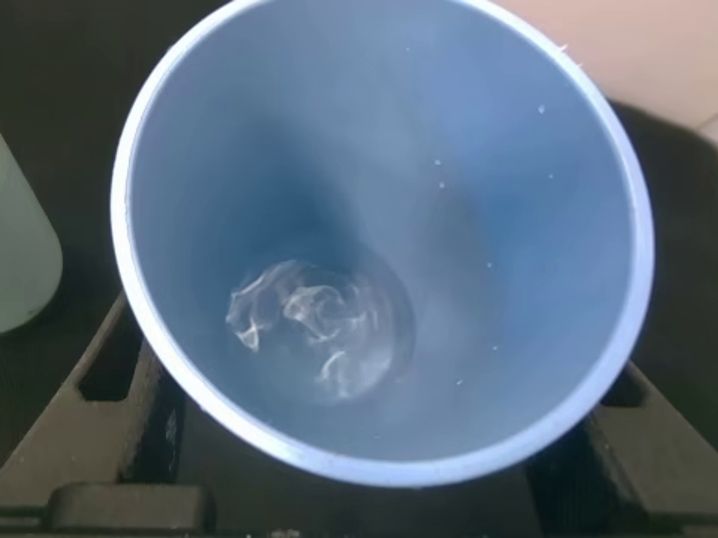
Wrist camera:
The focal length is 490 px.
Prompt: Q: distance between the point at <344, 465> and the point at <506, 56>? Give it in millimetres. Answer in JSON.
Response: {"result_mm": 77}

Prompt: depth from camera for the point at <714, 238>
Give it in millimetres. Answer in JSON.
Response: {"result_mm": 370}

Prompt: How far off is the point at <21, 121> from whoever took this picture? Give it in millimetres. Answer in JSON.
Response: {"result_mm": 252}

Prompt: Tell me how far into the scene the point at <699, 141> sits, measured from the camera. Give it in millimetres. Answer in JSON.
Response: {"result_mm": 415}

